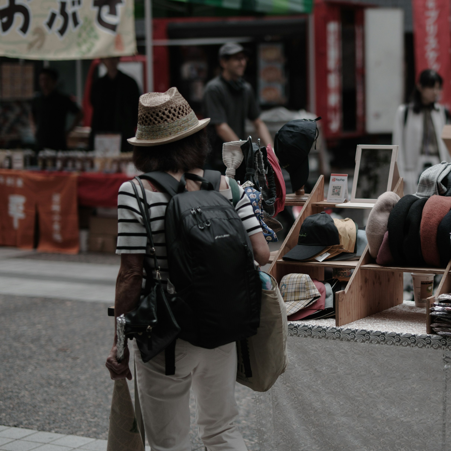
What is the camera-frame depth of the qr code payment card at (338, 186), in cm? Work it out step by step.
Opposite edges: (337, 173), (337, 203)
Actual size parallel to the image plane ≈ 13.3 cm
Size in pixels = 203 - 173 = 30 px
Focal length ≈ 1670 px
Depth = focal length × actual size / size in pixels = 1670 × 13.3 / 30 = 740.4 cm
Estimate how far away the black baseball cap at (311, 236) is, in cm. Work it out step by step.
Opposite edges: (283, 258), (337, 229)
Actual size parallel to the image plane ≈ 26.5 cm
Size in pixels = √((337 - 283)² + (258 - 229)²) = 61 px
Depth = focal length × actual size / size in pixels = 1670 × 26.5 / 61 = 725.5 cm
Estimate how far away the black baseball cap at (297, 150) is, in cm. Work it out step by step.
Opposite edges: (311, 119), (294, 192)
Actual size parallel to the image plane ≈ 33.2 cm
Size in pixels = √((311 - 294)² + (192 - 119)²) = 75 px
Depth = focal length × actual size / size in pixels = 1670 × 33.2 / 75 = 739.3 cm
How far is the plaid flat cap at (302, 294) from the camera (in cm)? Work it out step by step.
Opposite edges: (286, 310), (319, 293)
Actual size parallel to the image plane ≈ 16.0 cm
Size in pixels = √((319 - 286)² + (310 - 293)²) = 37 px
Depth = focal length × actual size / size in pixels = 1670 × 16.0 / 37 = 722.2 cm
